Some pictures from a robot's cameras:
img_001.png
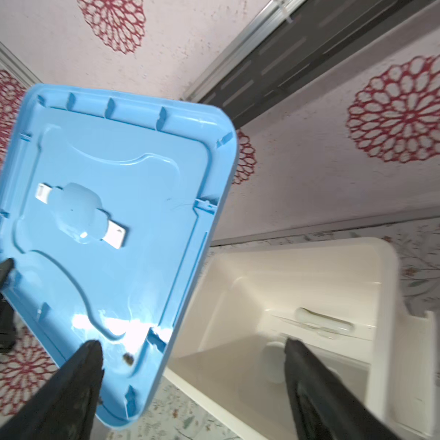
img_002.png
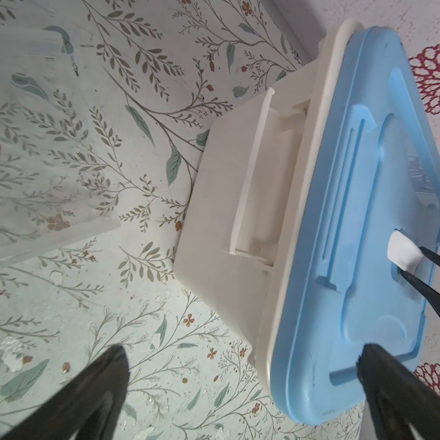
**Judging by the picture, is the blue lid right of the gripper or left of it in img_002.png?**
Right

